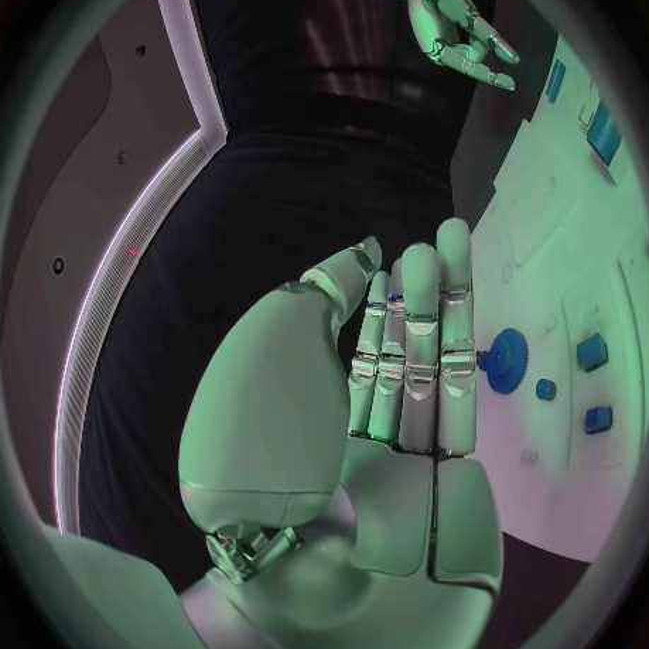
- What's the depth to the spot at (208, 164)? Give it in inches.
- 43.3 in
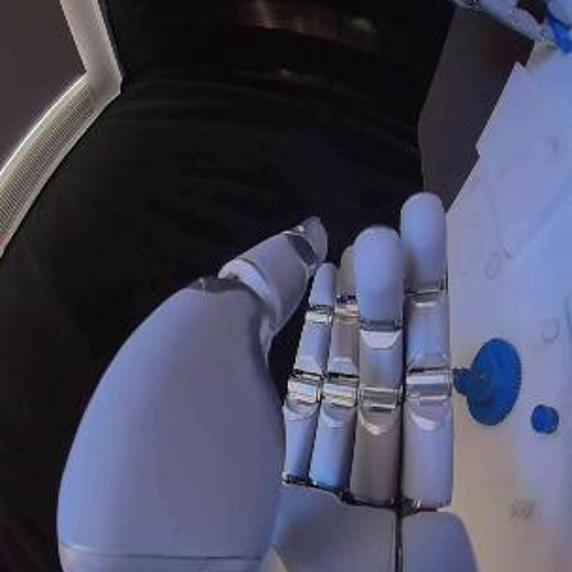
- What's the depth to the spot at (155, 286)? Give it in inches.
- 25.5 in
